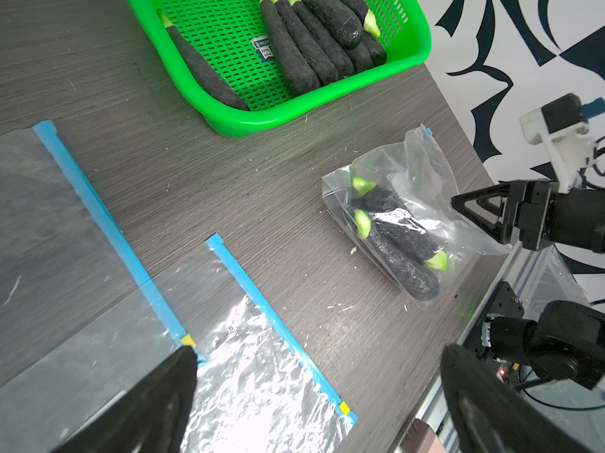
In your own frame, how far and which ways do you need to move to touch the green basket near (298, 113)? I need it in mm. 15 mm to the left / 61 mm up / 206 mm forward
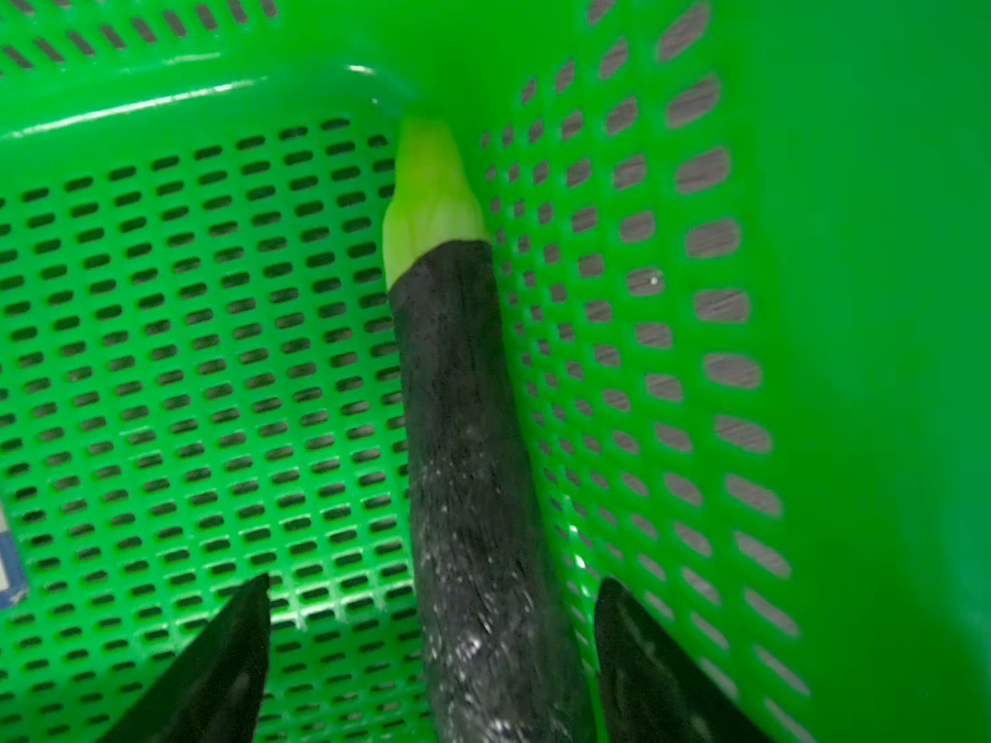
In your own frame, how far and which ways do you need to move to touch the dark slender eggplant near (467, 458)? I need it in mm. 6 mm to the right / 20 mm up / 19 mm forward
